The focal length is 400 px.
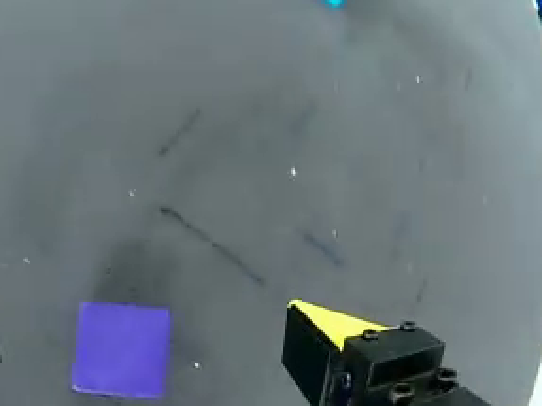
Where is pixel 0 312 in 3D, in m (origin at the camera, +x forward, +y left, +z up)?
(0.122, 0.098, -0.045)

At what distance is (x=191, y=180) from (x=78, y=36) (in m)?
0.095

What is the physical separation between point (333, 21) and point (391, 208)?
5.27 inches

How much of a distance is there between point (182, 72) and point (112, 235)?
0.298ft

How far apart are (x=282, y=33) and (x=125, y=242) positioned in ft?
0.523

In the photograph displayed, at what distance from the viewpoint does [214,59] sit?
202mm

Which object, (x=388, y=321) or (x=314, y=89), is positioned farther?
(x=314, y=89)

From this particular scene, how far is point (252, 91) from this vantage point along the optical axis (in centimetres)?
20.5

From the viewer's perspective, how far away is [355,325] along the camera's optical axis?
0.093 meters

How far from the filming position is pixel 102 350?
110mm

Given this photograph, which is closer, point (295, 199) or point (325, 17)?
point (295, 199)

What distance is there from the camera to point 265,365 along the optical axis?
0.164 m

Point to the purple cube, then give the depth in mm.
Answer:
[123, 350], 114 mm

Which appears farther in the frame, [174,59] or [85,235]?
[174,59]

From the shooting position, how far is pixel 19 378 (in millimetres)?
118

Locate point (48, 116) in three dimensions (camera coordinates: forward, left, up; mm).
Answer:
(152, 96, 38)

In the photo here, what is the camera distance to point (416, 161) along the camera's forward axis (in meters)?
0.247

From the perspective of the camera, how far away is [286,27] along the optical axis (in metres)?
0.235
